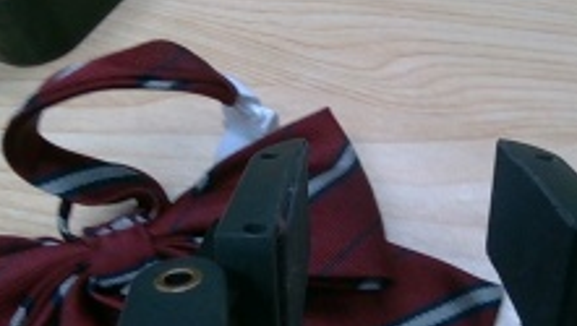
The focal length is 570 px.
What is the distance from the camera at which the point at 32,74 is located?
220 mm

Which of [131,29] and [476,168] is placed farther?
[131,29]

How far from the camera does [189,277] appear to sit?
0.072 metres

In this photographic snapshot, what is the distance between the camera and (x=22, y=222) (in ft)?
0.592

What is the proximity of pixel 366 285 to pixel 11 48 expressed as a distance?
0.519 ft

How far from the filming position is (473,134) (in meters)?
0.173

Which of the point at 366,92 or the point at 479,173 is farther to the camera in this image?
the point at 366,92

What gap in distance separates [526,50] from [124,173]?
5.40 inches

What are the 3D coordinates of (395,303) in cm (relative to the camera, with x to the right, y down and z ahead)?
(2.7, 3.6, 14.1)

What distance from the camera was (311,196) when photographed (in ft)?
0.472

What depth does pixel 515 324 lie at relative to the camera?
0.449 feet

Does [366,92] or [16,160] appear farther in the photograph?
[366,92]

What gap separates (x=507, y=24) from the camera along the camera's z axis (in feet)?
0.653

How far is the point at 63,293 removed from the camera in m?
0.139

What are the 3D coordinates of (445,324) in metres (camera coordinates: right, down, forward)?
(0.039, 0.040, 0.136)

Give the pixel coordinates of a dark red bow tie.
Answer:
[129,285]

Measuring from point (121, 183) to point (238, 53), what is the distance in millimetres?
76

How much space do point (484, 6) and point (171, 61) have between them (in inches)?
5.03
